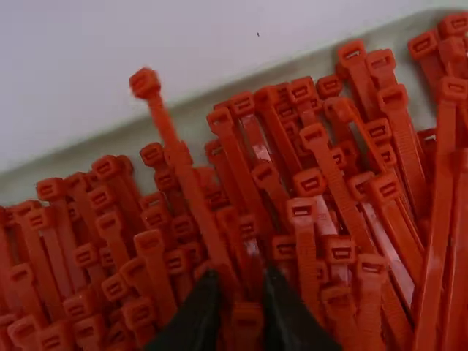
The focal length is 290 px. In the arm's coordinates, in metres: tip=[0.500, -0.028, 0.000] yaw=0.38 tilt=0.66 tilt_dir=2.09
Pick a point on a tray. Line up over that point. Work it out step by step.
Tray: pixel (126, 140)
Spot straight below the gripper: (241, 281)
Offset right in the picture ~ -0.050 m
Offset up in the picture ~ 0.055 m
Picture right, in the arm's axes = (cos(yaw), sin(yaw)) = (cos(0.38), sin(0.38)) = (0.929, 0.371)
Picture up, in the arm's axes = (-sin(yaw), cos(yaw)) = (-0.371, 0.929)
Move = offset right * picture right + offset up * picture up = -0.050 * (0.929, 0.371) + 0.055 * (-0.371, 0.929) = (-0.067, 0.033) m
Goal = tip + move = (0.500, -0.028) + (-0.067, 0.033) = (0.433, 0.005) m
Length of the move = sqrt((-0.067)**2 + 0.033**2) = 0.075 m
Lined up before the move (within 0.02 m)? 0.075 >= 0.02, so no
